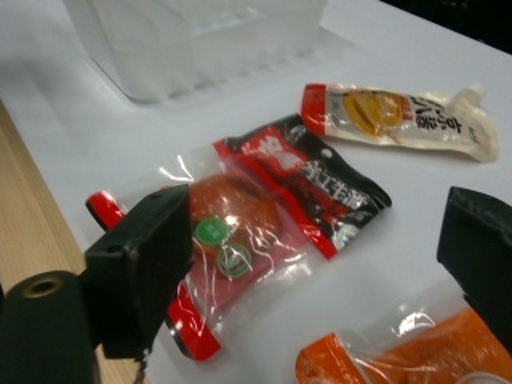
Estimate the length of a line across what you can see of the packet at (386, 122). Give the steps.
Physical size ≈ 15.9 cm
Edge pixels: (306, 121), (491, 124)
Apparent size = √((491 − 306)² + (124 − 121)²) = 185 px
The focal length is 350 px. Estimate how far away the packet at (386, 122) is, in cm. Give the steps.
Distance from the camera = focal length × physical size ÷ apparent size = 350 × 15.9 ÷ 185 = 30.1 cm
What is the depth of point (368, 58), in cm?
38.9
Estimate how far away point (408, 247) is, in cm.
21.2
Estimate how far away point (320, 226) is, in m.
0.205
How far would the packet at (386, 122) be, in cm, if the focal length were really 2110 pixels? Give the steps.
Distance from the camera = focal length × physical size ÷ apparent size = 2110 × 15.9 ÷ 185 = 181.3 cm
